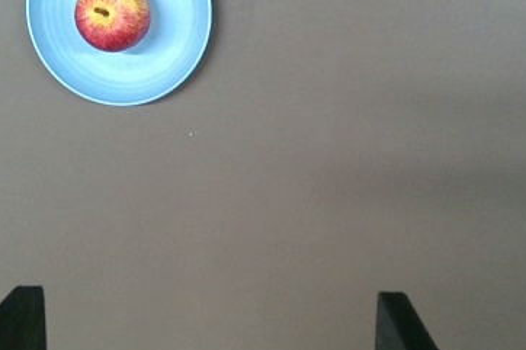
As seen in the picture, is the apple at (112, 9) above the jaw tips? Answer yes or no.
Yes.

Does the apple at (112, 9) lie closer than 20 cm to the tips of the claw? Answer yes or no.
No.

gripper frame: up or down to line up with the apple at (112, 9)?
Up.

